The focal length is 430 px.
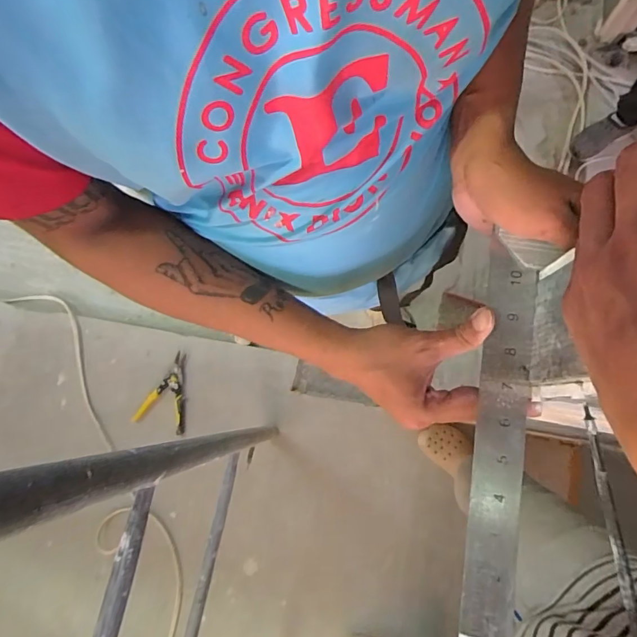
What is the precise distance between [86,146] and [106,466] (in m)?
0.27

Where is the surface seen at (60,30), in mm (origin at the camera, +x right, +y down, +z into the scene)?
(-101, -113, 168)

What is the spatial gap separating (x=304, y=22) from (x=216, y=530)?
2.819ft

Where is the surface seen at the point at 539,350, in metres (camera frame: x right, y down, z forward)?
(0.155, 0.022, 0.304)

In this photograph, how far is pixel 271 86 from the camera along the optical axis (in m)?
0.22

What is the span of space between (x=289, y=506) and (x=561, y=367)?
1.07 metres

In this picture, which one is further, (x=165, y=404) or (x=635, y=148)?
(x=165, y=404)

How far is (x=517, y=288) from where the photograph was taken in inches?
12.70

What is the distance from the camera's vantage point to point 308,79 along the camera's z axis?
0.22 meters

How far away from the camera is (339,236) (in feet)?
1.12

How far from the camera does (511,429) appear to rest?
1.010 feet

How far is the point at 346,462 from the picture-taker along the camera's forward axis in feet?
4.09

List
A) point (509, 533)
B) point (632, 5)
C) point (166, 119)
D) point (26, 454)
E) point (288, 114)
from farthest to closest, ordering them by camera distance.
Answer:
point (632, 5), point (26, 454), point (509, 533), point (288, 114), point (166, 119)

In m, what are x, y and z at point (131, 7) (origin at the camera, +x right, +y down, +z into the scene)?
(-0.073, -0.121, 0.167)

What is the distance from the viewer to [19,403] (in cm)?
119.1

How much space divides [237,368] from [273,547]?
490mm

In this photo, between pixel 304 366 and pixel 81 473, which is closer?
pixel 81 473

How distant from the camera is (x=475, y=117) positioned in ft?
1.04

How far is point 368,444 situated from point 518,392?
99.4cm

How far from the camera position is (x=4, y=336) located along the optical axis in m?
1.26

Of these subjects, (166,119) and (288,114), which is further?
(288,114)

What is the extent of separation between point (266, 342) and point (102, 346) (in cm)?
113.4

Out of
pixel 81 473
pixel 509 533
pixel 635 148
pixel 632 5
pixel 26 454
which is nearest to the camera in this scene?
pixel 635 148
